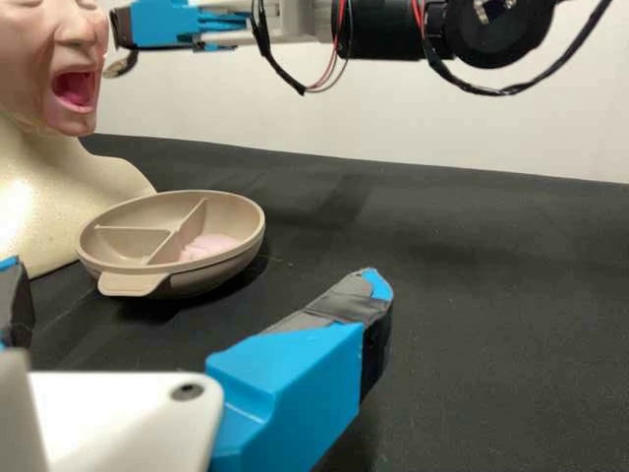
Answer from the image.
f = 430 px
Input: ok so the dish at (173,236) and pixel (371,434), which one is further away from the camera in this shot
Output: dish at (173,236)
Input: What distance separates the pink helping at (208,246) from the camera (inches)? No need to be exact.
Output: 16
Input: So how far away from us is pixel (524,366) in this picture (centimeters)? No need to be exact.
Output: 30
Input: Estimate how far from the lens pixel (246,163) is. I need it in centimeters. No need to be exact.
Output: 65
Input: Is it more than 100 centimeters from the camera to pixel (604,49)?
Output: Nope
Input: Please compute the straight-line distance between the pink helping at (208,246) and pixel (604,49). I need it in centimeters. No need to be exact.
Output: 54
